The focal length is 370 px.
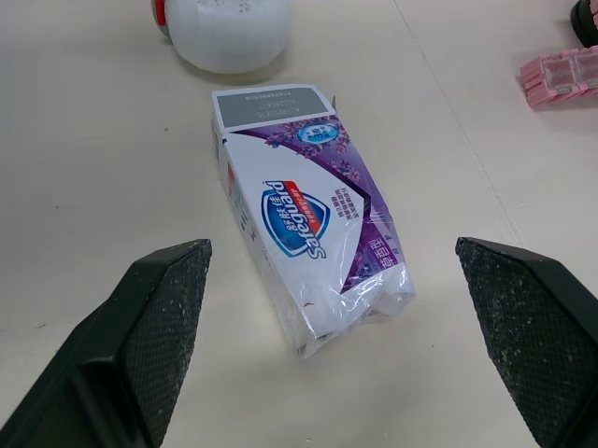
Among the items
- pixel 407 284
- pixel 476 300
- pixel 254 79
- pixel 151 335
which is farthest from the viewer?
pixel 254 79

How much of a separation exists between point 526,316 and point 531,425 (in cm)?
2.2

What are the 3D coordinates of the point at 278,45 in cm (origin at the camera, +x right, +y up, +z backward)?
(-1.2, 10.4, -20.9)

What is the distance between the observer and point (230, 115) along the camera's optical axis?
17.8cm

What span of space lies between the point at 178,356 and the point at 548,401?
73 mm

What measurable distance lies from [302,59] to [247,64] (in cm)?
4.6

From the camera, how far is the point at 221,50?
0.642 feet

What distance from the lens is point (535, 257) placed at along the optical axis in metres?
0.078

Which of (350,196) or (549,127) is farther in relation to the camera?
(549,127)

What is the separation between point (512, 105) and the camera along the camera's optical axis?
0.262m

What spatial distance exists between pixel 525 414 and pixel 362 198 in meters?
0.111

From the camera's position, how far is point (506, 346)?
0.079 m

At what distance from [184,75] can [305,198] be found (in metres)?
0.117

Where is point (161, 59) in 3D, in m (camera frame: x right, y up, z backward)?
(-0.084, 0.100, -0.217)

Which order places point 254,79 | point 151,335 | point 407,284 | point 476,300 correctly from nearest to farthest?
point 151,335
point 476,300
point 407,284
point 254,79

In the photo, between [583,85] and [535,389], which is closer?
[535,389]

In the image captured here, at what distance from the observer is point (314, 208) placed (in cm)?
16.3

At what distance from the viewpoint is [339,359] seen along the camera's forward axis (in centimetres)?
17.0

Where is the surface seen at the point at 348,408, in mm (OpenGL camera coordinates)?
(21, -80, -159)

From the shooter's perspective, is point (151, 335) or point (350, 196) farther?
point (350, 196)

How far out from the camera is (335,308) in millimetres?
145

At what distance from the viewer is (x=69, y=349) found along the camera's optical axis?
57mm

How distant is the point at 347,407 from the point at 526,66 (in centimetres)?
27.5
